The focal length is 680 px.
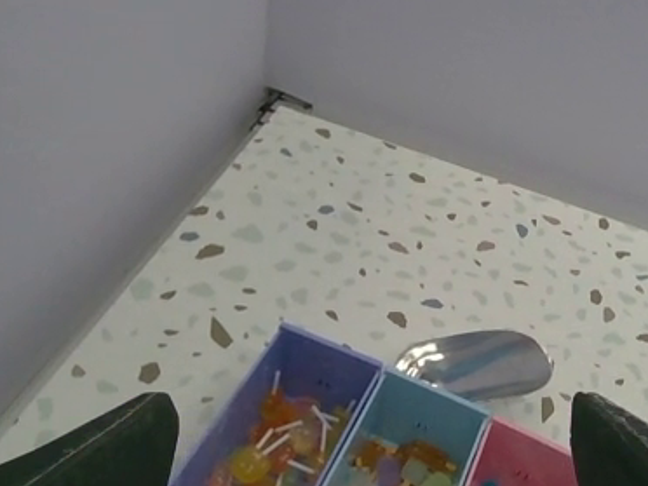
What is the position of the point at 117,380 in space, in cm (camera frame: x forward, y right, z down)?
(49.7, -14.6, 9.9)

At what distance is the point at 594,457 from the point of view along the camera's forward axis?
0.382 feet

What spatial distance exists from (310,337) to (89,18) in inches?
9.99

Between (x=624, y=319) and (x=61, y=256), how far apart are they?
1.585ft

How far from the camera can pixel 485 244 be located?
0.66m

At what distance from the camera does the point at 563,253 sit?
0.66m

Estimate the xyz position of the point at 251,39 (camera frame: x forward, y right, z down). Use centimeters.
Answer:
(75.0, -7.4, -21.4)

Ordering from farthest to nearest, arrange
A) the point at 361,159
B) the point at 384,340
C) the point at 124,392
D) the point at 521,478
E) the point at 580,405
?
the point at 361,159 → the point at 384,340 → the point at 124,392 → the point at 521,478 → the point at 580,405

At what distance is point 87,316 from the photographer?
56.0cm

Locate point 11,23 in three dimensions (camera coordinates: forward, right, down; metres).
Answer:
(0.410, -0.173, -0.121)

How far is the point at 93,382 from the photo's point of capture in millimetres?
495

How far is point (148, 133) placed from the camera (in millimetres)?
601

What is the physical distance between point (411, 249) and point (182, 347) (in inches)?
9.15

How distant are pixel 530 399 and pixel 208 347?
0.26 metres

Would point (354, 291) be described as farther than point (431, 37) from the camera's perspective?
No

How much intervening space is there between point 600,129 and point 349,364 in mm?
420

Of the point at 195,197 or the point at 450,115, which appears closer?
the point at 195,197

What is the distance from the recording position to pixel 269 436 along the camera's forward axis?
47.3cm

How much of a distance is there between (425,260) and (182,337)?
23.2cm

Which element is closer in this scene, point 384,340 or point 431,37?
point 384,340

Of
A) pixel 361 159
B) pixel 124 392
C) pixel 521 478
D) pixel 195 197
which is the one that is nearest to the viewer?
pixel 521 478

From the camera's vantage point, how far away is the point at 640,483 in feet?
0.31

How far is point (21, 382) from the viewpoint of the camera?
1.654 feet
